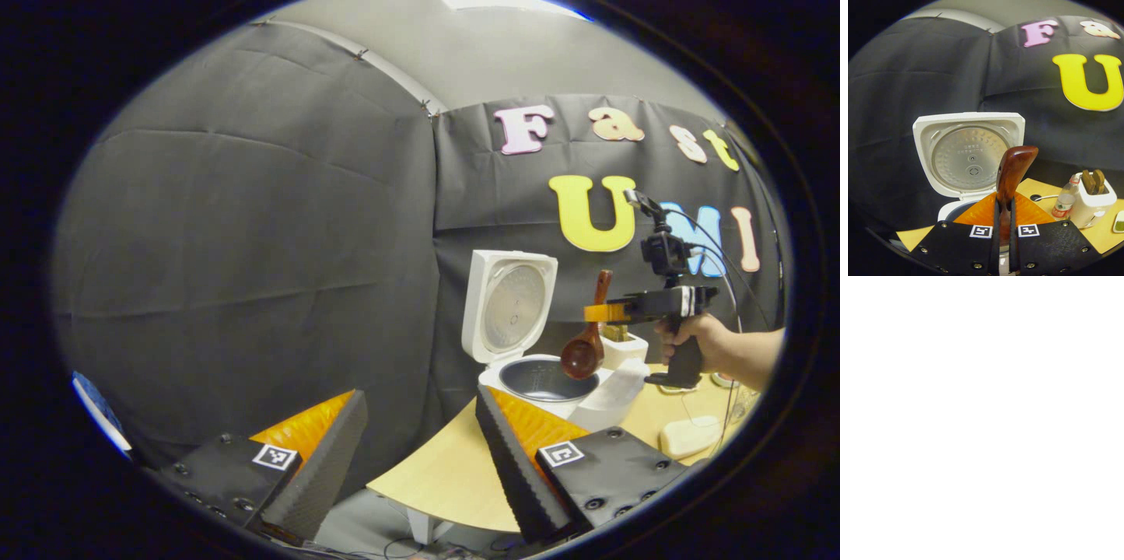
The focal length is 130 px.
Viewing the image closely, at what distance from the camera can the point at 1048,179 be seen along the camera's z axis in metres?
0.559

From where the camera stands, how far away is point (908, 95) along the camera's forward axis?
65.1 centimetres

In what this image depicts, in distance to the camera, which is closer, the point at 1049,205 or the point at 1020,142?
the point at 1020,142

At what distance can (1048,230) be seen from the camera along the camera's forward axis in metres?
0.051

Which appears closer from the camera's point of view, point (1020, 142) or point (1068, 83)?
point (1020, 142)

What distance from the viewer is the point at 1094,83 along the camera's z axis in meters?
0.310

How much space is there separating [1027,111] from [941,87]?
590 millimetres

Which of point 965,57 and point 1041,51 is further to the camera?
point 965,57

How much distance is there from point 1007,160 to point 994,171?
0.198m

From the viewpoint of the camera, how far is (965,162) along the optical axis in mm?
251

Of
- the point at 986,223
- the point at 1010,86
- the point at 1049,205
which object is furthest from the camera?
the point at 1010,86

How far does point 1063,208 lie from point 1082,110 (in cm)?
43.0

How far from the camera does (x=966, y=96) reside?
2.746ft

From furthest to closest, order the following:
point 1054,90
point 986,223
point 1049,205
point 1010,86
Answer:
point 1010,86, point 1054,90, point 1049,205, point 986,223

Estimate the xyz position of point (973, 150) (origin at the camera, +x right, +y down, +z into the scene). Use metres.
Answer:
(-0.026, 0.029, 0.248)

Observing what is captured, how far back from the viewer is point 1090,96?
342mm

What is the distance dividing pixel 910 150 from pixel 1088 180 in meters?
1.039

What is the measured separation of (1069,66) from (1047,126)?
14.32 inches

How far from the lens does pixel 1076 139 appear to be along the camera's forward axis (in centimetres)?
42.6

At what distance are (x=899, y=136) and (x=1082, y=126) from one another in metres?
1.009

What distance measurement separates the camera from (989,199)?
11.8 cm

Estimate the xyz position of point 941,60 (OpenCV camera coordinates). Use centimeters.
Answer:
(-35.1, -64.1, 69.4)

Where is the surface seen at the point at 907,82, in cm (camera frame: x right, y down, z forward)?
(-53.2, -40.6, 61.3)
